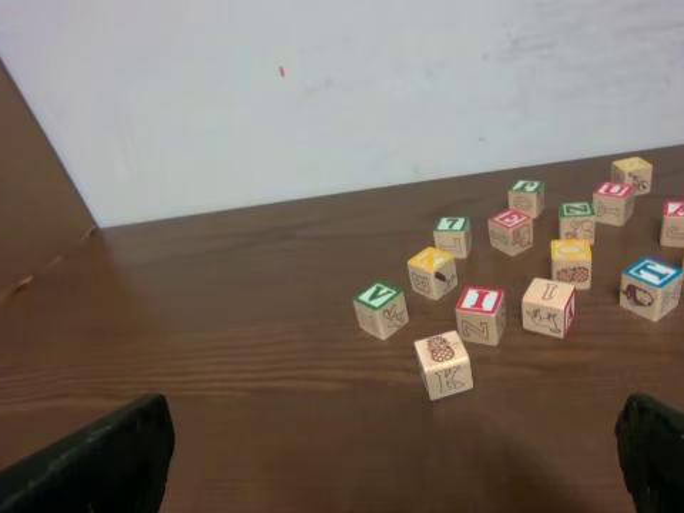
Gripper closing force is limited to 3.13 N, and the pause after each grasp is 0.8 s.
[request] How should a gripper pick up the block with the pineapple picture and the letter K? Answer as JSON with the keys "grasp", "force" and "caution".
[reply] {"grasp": "close the fingers on two opposite side faces", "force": "light but firm", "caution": "line up with the faces so the block does not twist"}
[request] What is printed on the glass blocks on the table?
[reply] The blocks look like wood rather than glass, and they have letters and pictures printed on them.
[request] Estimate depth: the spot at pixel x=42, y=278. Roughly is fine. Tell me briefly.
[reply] It's about 63 cm away.
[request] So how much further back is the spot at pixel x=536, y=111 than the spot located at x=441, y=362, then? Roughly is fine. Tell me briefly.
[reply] About 25 cm further away.
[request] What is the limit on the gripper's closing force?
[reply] 3.13 N
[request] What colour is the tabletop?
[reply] The tabletop is dark brown.
